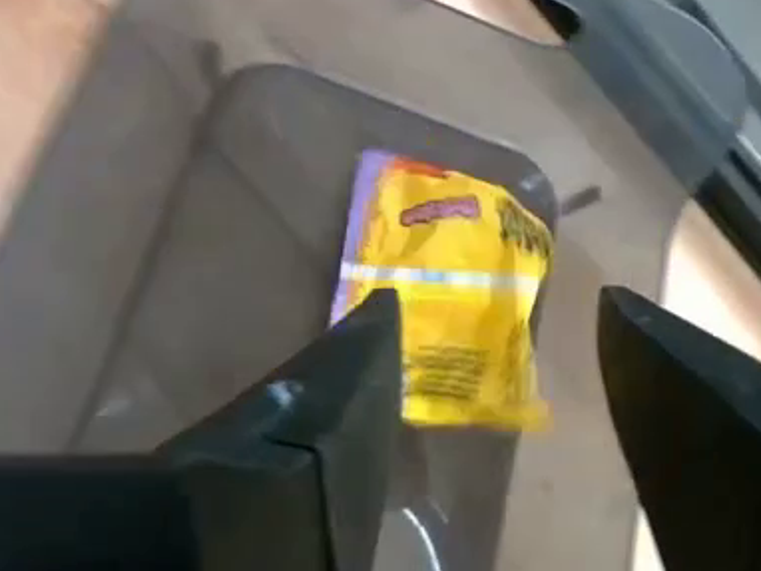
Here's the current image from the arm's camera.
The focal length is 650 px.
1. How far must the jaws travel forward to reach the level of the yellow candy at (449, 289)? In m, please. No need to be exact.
0.07 metres.
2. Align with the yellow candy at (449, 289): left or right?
Left.
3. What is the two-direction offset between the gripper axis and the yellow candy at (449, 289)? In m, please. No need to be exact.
0.01 metres to the left, 0.03 metres down.
